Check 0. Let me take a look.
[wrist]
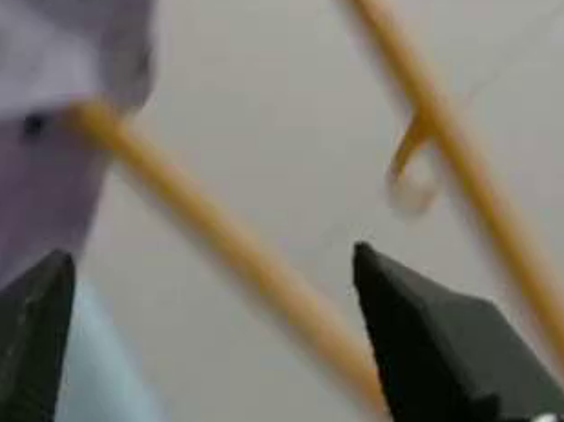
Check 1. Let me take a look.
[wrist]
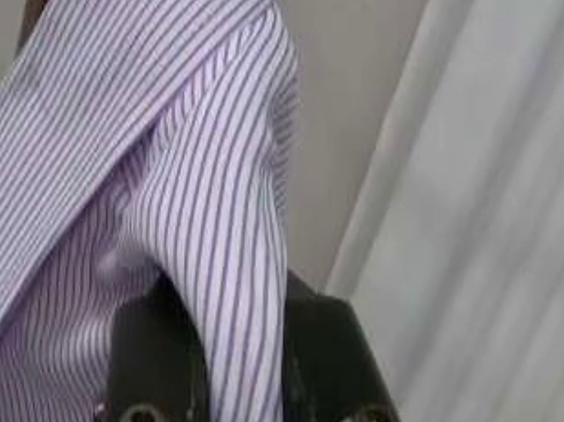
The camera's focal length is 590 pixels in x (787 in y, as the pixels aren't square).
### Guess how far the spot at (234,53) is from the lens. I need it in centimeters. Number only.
12.7

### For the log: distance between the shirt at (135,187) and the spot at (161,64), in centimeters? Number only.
2.0

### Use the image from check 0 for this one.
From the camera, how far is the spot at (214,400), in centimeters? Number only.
70.1

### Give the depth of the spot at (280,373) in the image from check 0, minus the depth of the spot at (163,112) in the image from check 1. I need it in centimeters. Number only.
58.4

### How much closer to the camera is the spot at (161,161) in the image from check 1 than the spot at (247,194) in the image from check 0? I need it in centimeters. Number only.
65.0

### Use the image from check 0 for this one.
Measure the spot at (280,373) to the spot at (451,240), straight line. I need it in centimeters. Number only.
23.2

